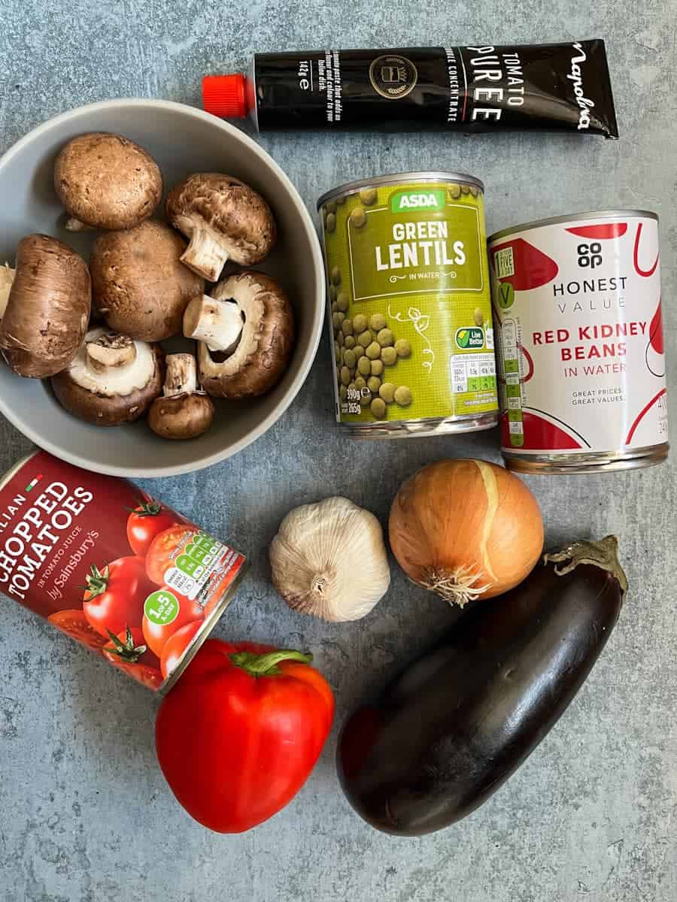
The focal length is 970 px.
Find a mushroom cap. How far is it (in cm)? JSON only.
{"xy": [253, 339], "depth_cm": 40.5}
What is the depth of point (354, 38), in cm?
44.3
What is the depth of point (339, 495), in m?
0.456
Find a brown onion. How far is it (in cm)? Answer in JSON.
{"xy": [466, 528], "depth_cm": 41.2}
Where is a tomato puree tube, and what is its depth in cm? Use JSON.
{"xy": [426, 90], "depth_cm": 42.3}
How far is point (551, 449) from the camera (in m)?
0.402
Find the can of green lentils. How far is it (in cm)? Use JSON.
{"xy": [410, 304], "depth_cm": 39.1}
